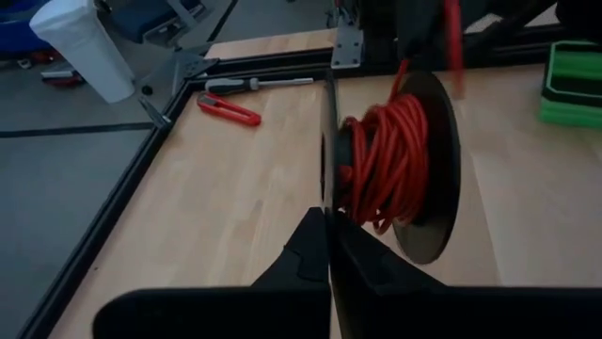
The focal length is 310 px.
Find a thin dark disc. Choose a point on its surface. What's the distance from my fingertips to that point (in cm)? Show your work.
Where the fingertips would meet: at (331, 225), depth: about 11.0 cm
Thin dark disc: at (423, 236), depth: about 10.9 cm
Forward = object depth - fingertip depth = 10.9 - 11.0 = -0.1 cm
Right of the fingertips: about 3.3 cm
Down from the fingertips: about 0.4 cm
Distance = sqrt(forward^2 + right^2 + down^2) = sqrt((-0.1)^2 + 3.3^2 + 0.4^2) = 3.3 cm
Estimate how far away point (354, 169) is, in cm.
10.8
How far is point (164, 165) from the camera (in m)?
0.482
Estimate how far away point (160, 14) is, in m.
1.710
